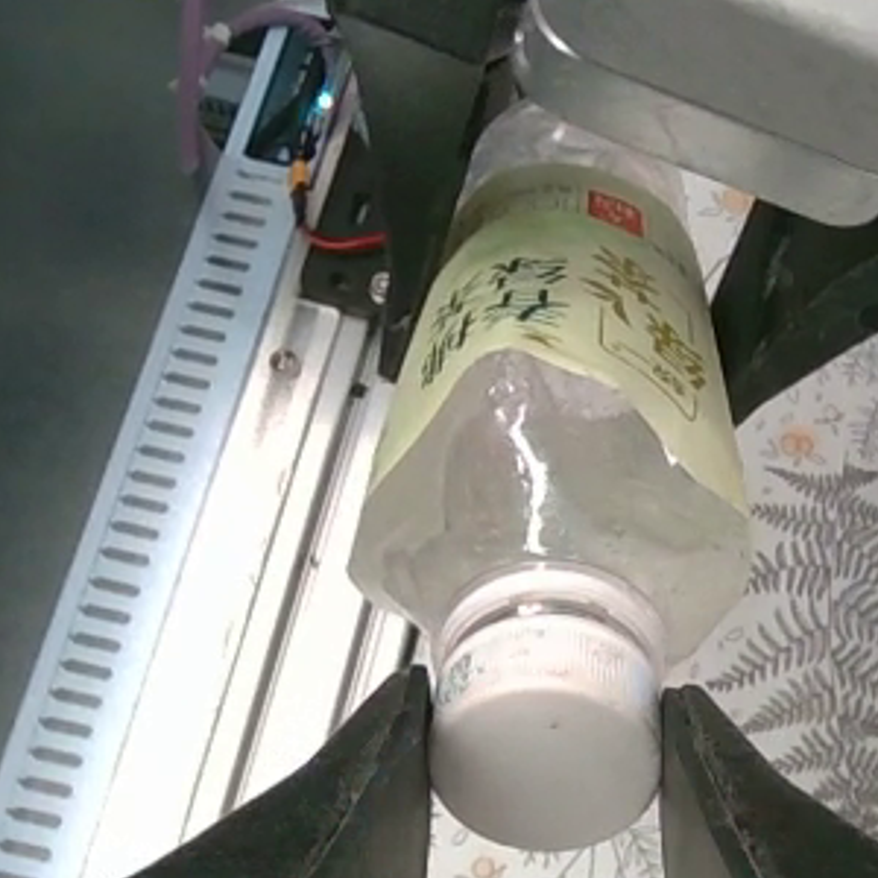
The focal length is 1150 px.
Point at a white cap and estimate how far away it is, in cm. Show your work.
Pixel: (545, 698)
Endpoints: (544, 607), (544, 850)
Size in the image = 850 − 607 = 243 px
Physical size ≈ 3.1 cm
Depth = focal length × physical size ÷ size in the image = 1150 × 3.1 ÷ 243 = 14.7 cm
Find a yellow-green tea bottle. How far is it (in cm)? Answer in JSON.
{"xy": [551, 346], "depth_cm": 17.1}
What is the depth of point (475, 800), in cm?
14.3
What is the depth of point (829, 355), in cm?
21.8
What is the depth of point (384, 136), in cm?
18.5
